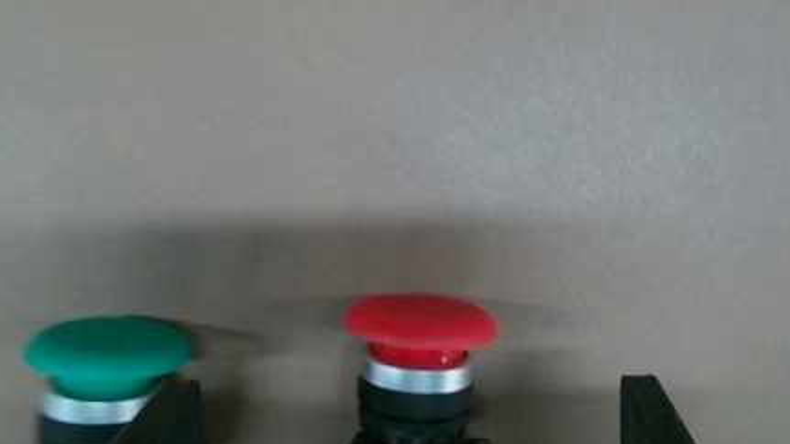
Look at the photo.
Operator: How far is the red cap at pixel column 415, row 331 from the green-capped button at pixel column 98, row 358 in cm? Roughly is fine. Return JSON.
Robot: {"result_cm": 8}
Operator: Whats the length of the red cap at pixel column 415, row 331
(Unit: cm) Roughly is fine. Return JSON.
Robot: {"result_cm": 4}
